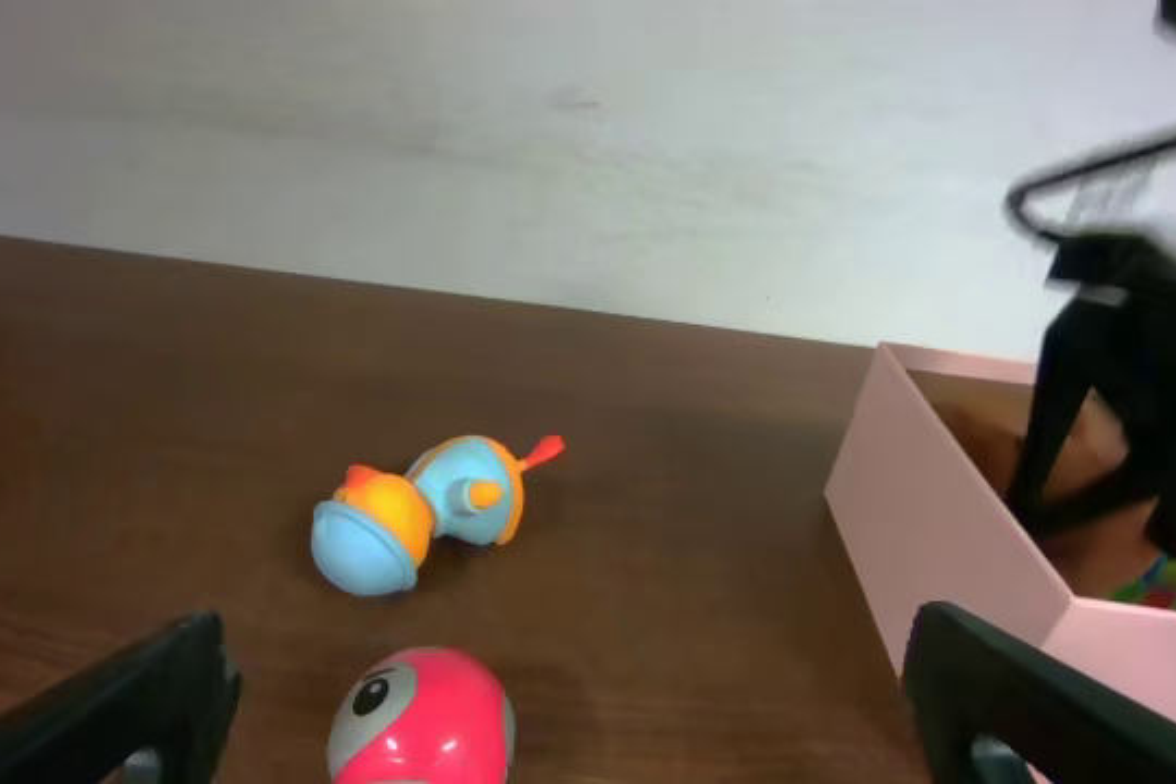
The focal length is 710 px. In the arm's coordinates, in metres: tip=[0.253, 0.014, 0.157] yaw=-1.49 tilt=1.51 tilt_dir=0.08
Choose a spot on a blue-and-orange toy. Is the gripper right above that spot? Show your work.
Blue-and-orange toy: at (456, 499)
Going straight down, the gripper lands: below the image
Gap right in the image ≈ -0.039 m
Gap up in the image ≈ 0.196 m
Image right, in the arm's axes = (cos(yaw), sin(yaw)) = (cos(-1.49), sin(-1.49)) = (0.081, -0.997)
Image up, in the arm's axes = (-sin(yaw), cos(yaw)) = (0.997, 0.081)
Move = gap right * image right + gap up * image up = -0.039 * (0.081, -0.997) + 0.196 * (0.997, 0.081) = (0.192, 0.055) m
Goal = tip + move = (0.253, 0.014) + (0.192, 0.055) = (0.445, 0.069) m
Length of the move = sqrt(0.192^2 + 0.055^2) = 0.200 m
Lined up (within 0.02 m)? 0.200 >= 0.02, so no
